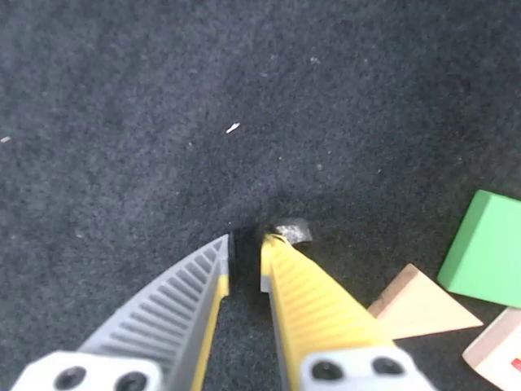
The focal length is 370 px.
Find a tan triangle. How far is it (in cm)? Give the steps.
Pixel: (418, 305)
Endpoints: (407, 337), (445, 291)
Apparent size = √((445 − 407)² + (337 − 291)²) = 60 px
True size ≈ 2.1 cm
Depth = focal length × true size / apparent size = 370 × 2.1 / 60 = 12.9 cm
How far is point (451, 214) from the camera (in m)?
0.126
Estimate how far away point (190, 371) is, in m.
0.082
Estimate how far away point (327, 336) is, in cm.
8.2
